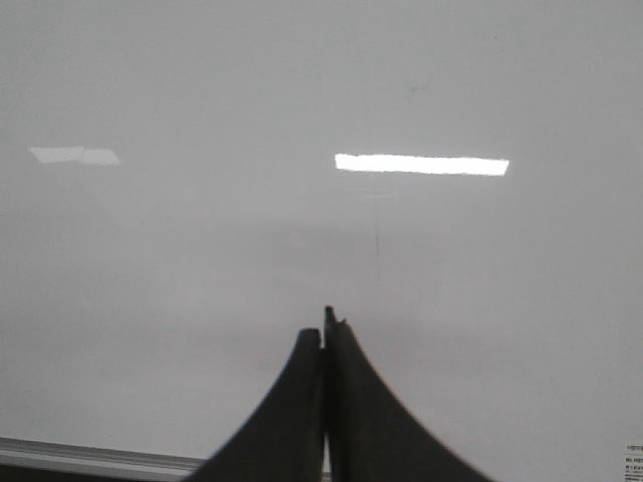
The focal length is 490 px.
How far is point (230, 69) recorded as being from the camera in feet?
1.020

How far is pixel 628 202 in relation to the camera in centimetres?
28.3

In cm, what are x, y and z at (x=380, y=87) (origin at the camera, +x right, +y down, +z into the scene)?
(3.7, -8.5, 29.9)

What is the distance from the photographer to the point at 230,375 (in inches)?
12.46

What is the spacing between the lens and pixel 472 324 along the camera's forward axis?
0.294 m

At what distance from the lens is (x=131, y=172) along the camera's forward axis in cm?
32.0

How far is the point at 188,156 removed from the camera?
315 mm

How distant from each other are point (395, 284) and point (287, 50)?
158mm

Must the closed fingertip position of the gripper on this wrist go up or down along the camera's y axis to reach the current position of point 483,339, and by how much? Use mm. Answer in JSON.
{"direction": "down", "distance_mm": 33}

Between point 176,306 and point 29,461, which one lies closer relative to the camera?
point 176,306

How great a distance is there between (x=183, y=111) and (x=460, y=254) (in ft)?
0.634

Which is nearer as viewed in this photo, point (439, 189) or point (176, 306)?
point (439, 189)

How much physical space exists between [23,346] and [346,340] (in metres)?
0.314

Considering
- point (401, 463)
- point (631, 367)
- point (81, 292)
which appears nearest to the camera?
point (401, 463)

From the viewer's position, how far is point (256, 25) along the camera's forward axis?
30.8 cm

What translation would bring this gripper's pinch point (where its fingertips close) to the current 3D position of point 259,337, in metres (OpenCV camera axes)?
(-0.040, 0.036, 0.195)

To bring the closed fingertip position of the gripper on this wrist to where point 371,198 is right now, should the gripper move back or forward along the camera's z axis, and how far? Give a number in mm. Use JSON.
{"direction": "forward", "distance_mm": 183}

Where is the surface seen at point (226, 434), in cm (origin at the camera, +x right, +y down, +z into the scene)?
(-5.9, 13.1, 31.8)

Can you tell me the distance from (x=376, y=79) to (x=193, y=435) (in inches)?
9.99

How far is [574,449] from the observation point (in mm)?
291

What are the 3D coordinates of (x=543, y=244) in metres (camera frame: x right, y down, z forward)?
(0.130, 0.009, 0.289)

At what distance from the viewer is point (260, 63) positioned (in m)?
0.308

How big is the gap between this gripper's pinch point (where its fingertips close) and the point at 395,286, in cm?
18.7

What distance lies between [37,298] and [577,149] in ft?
1.150

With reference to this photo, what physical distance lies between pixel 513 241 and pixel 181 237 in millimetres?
204

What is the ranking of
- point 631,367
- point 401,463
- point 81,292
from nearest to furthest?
1. point 401,463
2. point 631,367
3. point 81,292

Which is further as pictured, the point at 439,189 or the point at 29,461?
the point at 29,461
